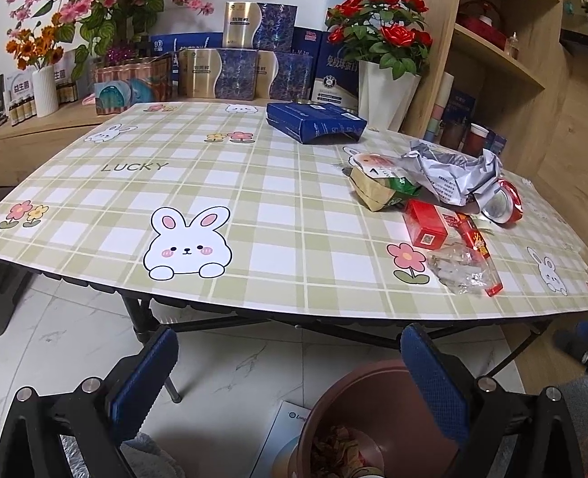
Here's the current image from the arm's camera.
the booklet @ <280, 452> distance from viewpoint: 41.9 centimetres
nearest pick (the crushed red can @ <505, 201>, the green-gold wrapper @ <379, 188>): the green-gold wrapper
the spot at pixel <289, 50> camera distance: 71.2 centimetres
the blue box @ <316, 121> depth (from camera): 41.8 centimetres
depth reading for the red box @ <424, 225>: 25.7 centimetres
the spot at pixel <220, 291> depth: 18.6 centimetres
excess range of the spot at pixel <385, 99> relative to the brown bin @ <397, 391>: 29.2 centimetres
